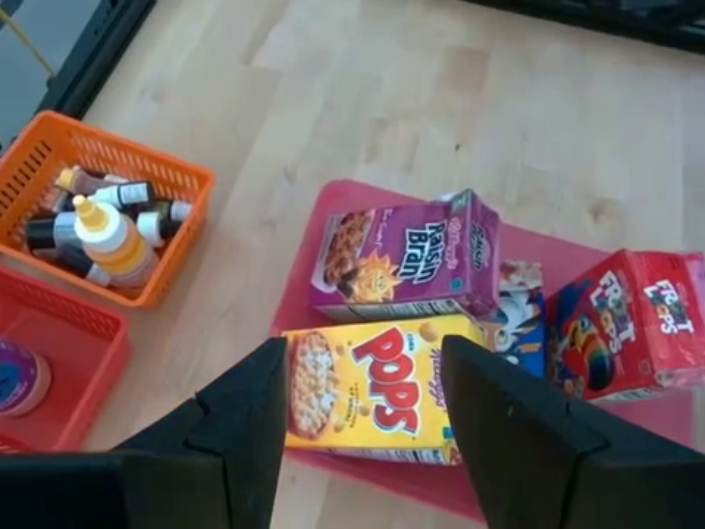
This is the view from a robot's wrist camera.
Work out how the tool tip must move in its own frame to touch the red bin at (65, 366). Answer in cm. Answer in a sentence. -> Shift 19.3 centimetres left, 12.6 centimetres down and 19.8 centimetres forward.
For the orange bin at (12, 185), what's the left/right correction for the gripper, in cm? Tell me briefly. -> Maybe 24.0 centimetres left.
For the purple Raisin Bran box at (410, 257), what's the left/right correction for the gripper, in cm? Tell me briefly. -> Maybe 4.7 centimetres right.
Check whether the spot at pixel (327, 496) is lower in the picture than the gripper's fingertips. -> Yes.
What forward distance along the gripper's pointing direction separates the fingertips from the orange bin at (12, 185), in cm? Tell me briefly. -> Estimated 25.6 centimetres.
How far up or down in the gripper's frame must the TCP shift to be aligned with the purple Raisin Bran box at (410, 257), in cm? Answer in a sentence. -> It's 3.9 centimetres down in the gripper's frame.
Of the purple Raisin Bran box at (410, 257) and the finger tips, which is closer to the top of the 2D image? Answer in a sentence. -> The purple Raisin Bran box at (410, 257) is nearer the top of the 2D image than the finger tips.
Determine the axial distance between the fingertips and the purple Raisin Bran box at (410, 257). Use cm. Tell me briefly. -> 18.6 centimetres forward.
